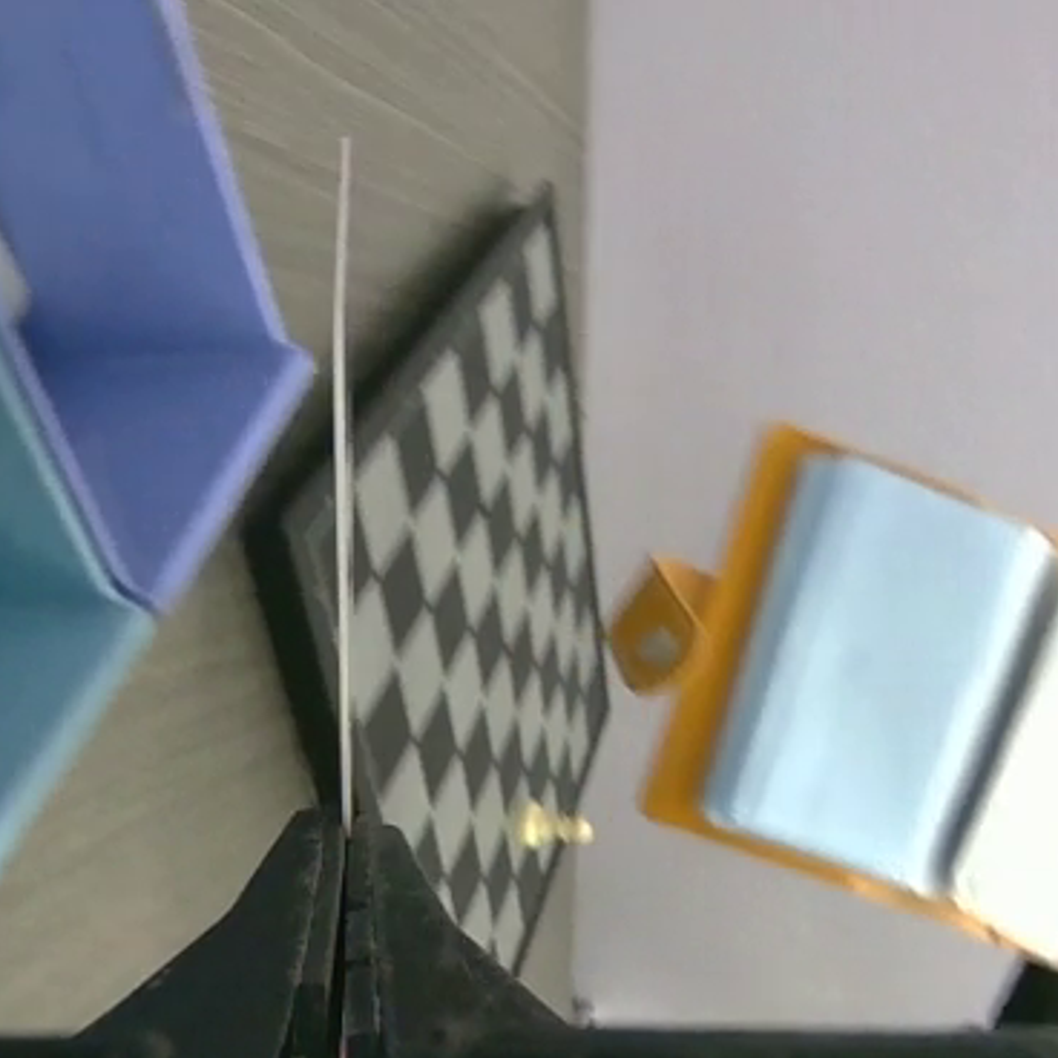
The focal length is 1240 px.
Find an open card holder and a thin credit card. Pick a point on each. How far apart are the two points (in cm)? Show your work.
Open card holder: at (938, 685), depth ≈ 30.5 cm
Thin credit card: at (343, 426), depth ≈ 39.3 cm
Gap across the image ≈ 16.9 cm
Depth gap = 39.3 - 30.5 = 8.8 cm
Total distance = sqrt(gap across the image^2 + depth gap^2) = sqrt(16.9^2 + 8.8^2) = 19.1 cm
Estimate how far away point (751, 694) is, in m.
0.30
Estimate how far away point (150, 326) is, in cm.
24.6
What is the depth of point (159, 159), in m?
0.22
